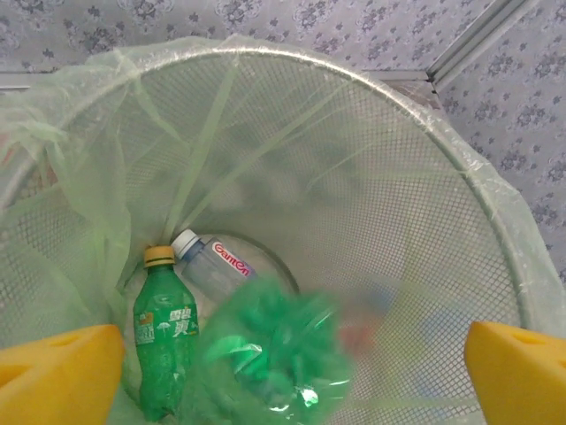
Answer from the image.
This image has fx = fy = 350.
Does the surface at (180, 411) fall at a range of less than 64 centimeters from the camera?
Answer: yes
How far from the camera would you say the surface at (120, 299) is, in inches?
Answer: 12.6
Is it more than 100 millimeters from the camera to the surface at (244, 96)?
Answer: yes
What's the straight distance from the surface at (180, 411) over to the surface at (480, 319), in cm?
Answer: 26.6
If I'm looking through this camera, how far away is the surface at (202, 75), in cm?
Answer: 18.2
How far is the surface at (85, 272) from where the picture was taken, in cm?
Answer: 19.7
